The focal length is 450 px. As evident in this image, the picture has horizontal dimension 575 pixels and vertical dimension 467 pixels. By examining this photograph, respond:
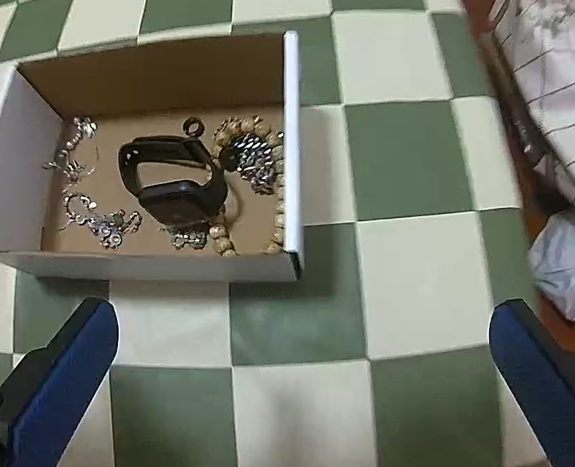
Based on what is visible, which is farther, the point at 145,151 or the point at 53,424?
the point at 145,151

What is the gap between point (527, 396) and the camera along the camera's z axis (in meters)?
0.089

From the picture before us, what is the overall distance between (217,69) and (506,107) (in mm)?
672

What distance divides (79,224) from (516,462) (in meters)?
0.308

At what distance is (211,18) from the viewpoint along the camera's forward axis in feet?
1.020

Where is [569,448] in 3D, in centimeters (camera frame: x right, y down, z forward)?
(5.5, 4.5, 6.9)

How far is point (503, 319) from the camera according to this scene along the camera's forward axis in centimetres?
10.3

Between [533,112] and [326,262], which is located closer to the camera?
[326,262]

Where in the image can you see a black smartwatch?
[175,182]

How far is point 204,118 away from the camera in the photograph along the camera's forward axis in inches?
11.24

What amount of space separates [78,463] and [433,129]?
1.024ft

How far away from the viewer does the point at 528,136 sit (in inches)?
24.32

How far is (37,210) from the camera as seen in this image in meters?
0.264

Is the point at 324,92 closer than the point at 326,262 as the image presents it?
No

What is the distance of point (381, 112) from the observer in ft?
0.916

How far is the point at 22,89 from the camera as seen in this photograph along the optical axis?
0.238 meters

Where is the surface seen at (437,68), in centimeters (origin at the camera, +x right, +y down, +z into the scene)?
(10.5, -11.3, 28.6)

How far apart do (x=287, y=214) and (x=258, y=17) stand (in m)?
0.193

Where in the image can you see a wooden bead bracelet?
(277,204)

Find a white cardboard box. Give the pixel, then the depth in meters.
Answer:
[1, 161], 0.223 meters
